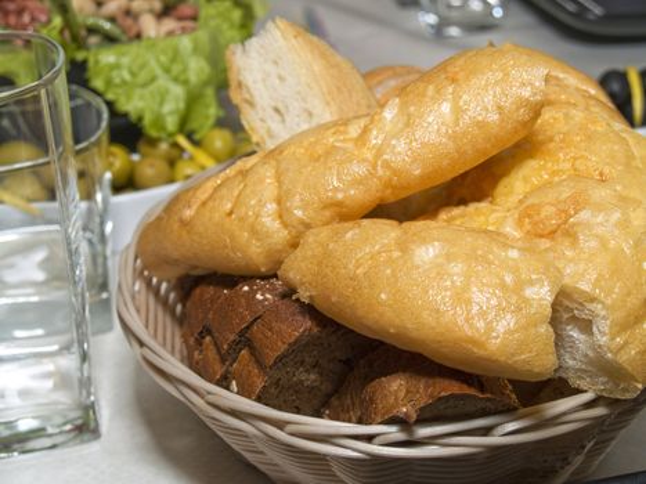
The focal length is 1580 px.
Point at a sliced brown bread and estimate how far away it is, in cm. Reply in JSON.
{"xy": [320, 361], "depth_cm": 60.1}
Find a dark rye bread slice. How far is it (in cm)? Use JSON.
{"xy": [414, 390], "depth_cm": 55.8}
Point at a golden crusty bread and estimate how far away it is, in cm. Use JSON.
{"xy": [347, 168], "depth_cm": 59.3}
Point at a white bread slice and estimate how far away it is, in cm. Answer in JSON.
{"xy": [292, 83], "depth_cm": 69.2}
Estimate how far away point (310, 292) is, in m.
0.578
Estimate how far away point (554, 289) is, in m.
0.548
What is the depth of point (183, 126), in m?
0.933
